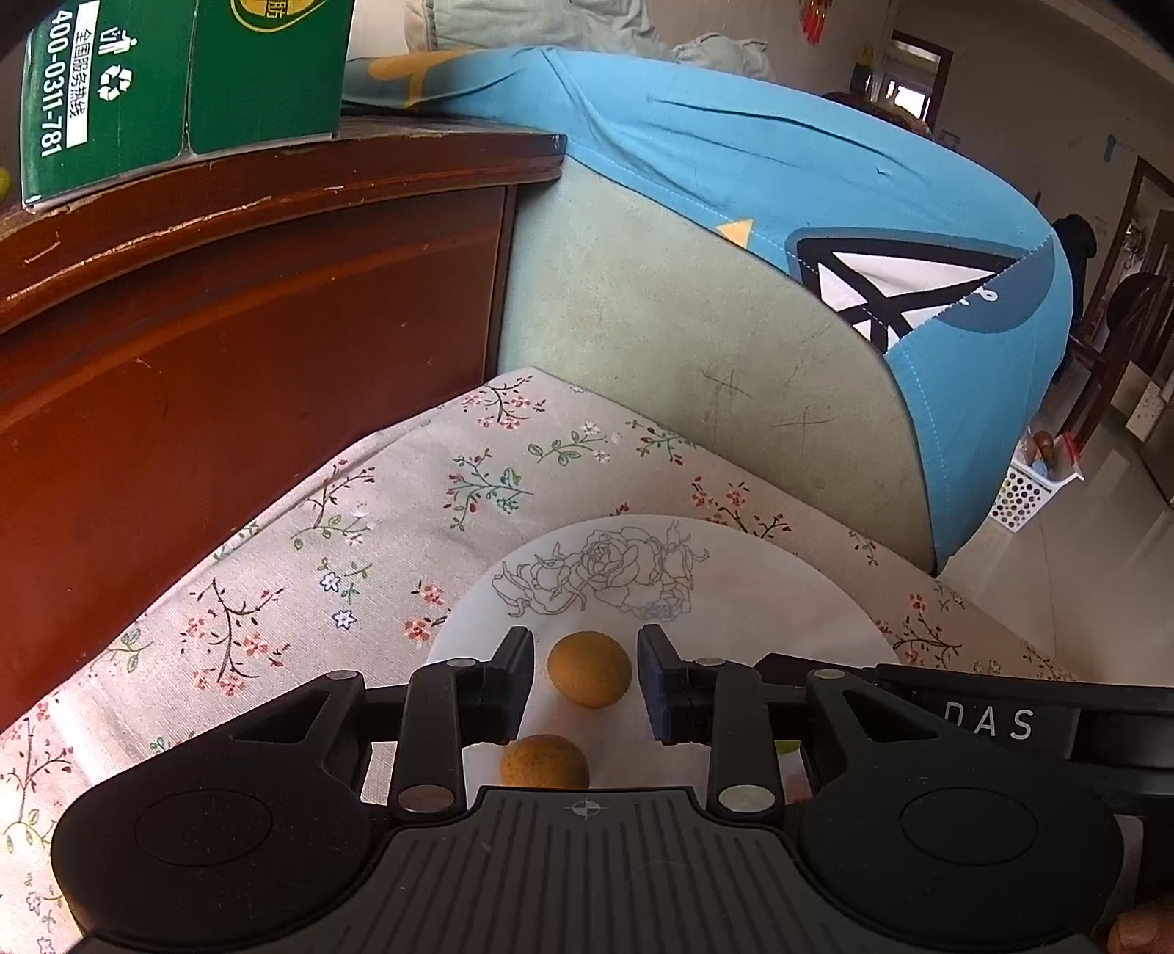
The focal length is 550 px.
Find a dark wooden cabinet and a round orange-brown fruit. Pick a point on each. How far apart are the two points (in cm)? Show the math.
Dark wooden cabinet: at (221, 331), depth ≈ 17.1 cm
Round orange-brown fruit: at (589, 670), depth ≈ 18.6 cm
Offset in the image plane ≈ 19.1 cm
Depth offset = 18.6 - 17.1 = 1.5 cm
Total distance = sqrt(offset in the image plane^2 + depth offset^2) = sqrt(19.1^2 + 1.5^2) = 19.2 cm
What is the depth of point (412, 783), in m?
0.064
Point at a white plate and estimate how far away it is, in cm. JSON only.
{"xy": [742, 602], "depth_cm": 23.9}
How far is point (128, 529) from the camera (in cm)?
16.7
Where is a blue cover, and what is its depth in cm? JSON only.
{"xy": [734, 184], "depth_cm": 23.1}
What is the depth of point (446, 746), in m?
0.074
